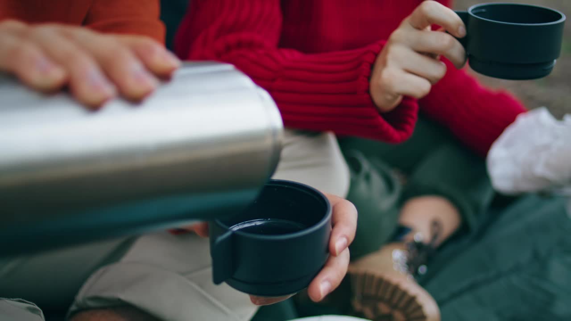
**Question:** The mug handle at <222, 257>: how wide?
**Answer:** 1.5 cm

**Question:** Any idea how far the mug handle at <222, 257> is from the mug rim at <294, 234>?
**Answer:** 5.1 cm

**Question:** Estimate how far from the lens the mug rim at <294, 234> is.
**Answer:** 49.9 cm

